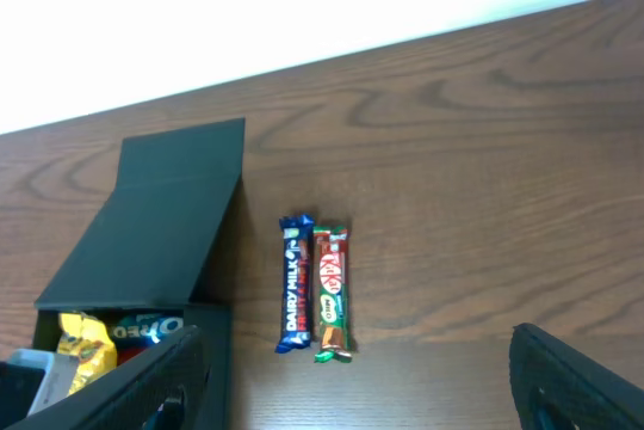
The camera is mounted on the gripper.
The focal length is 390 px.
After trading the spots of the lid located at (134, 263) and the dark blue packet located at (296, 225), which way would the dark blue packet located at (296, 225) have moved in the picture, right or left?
Left.
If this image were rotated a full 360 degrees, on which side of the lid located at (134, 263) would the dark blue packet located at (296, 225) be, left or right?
Right.
